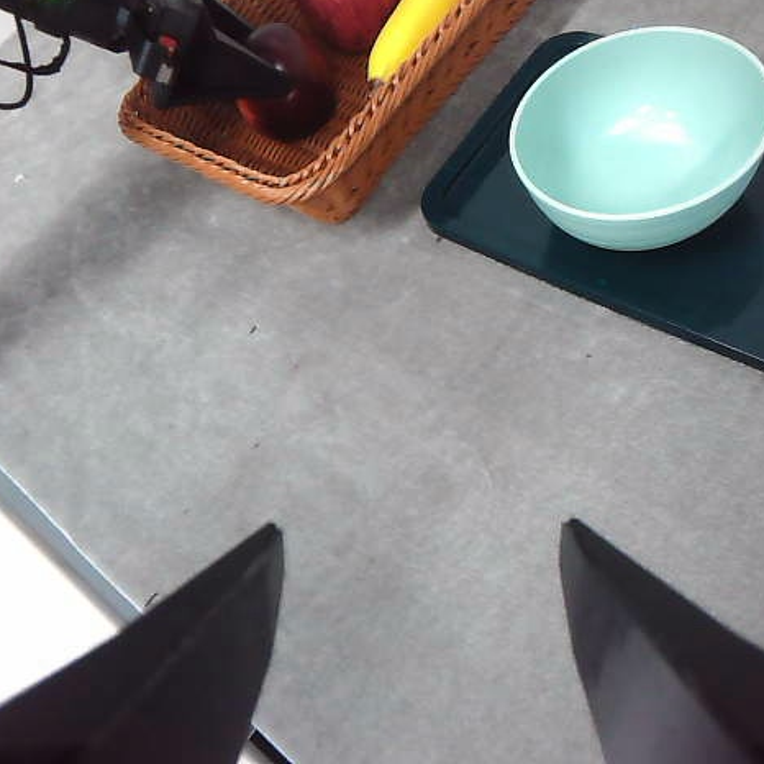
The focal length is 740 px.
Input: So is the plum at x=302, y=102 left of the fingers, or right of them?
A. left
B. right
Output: A
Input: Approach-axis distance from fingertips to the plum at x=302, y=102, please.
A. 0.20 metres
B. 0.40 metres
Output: B
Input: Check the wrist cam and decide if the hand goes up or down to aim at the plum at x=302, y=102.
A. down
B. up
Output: B
